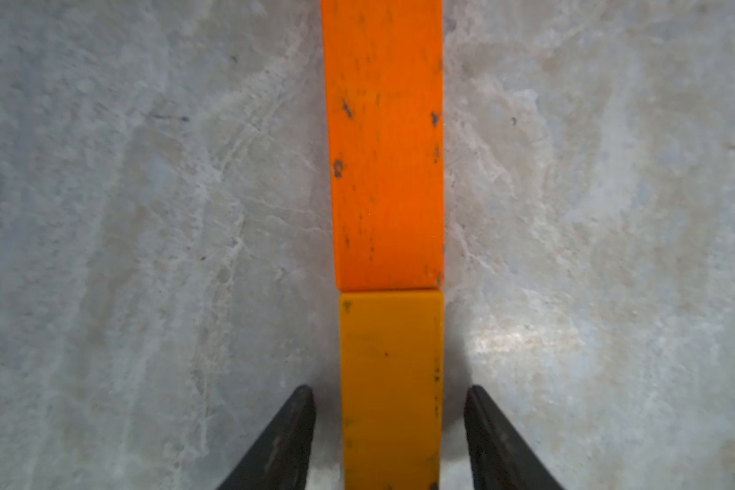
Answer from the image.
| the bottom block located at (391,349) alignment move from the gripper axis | Left: 0.0 centimeters, up: 2.4 centimeters |
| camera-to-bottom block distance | 8.1 centimeters |
